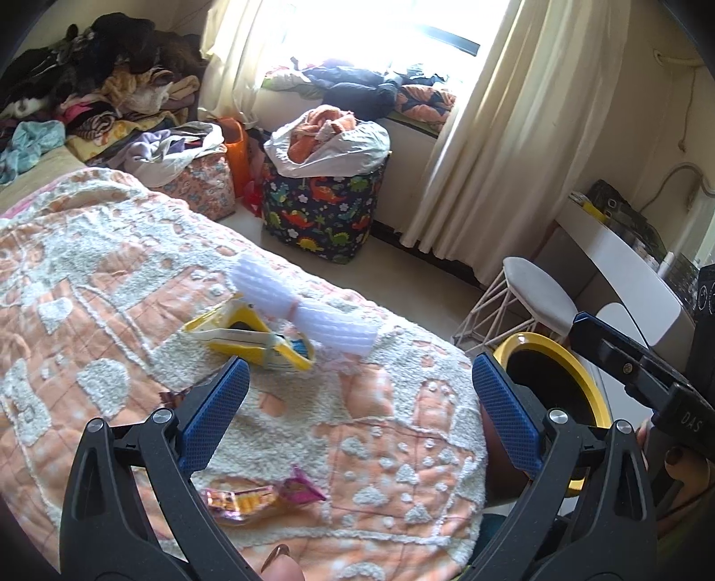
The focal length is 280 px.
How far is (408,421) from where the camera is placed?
0.760 feet

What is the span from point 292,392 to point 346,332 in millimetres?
70

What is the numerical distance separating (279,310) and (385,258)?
3.917 feet

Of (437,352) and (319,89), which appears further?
(319,89)

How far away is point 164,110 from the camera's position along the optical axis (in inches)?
38.73

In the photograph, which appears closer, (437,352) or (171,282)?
(171,282)

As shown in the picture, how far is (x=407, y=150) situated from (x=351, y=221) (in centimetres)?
48.0

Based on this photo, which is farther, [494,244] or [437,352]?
[494,244]

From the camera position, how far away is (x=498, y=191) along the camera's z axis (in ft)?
3.677

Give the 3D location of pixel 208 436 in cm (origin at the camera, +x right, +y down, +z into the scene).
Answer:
(-4.8, 4.9, 6.9)

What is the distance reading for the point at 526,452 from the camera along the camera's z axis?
6.0 centimetres

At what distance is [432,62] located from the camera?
121.3 centimetres

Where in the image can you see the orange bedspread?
(112, 286)

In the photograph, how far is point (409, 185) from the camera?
1.286m

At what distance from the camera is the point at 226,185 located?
1182mm

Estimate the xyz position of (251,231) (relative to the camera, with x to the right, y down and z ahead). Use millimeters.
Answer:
(-507, -257, 1242)

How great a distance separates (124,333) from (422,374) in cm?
30.7

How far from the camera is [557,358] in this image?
37.0 centimetres
